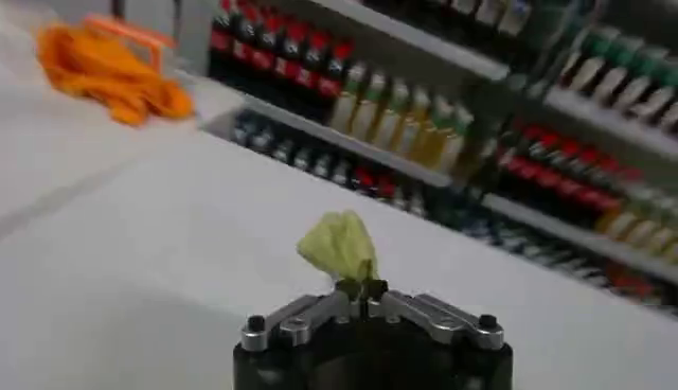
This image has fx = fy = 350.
How far is the surface at x=476, y=59 from me, looking through this camera (centimetres)? Round it.
99 cm
Say the depth of the surface at x=549, y=106. Answer in centimetres. Round it.
128 cm
What's the range from the camera to the surface at x=643, y=285 (centimetres)? Round it.
132 cm
Of the surface at x=509, y=176 and the surface at x=175, y=36, which lies nearer to the camera?
The surface at x=175, y=36
Estimate the camera's range to the surface at x=548, y=161. Answer in centimetres. Round it.
111 cm
how far is it the surface at x=509, y=176 to the surface at x=175, y=36
Answer in centimetres. Round it.
109 cm
Distance from the surface at x=548, y=161 to the surface at x=643, y=285 (centimetres)? Round it.
69 cm
What's the distance from my viewpoint to the surface at x=569, y=157 (centimetres)? Round it.
111 cm
